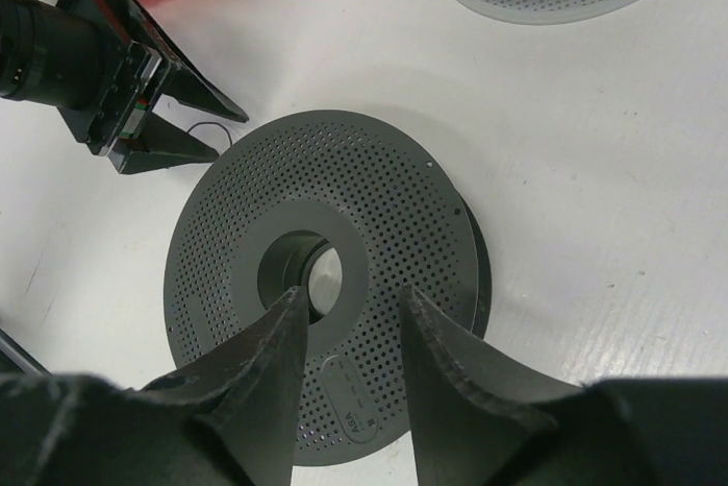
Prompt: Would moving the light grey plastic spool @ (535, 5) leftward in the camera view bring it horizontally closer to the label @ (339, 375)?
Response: yes

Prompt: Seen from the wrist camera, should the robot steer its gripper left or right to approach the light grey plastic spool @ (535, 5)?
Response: right

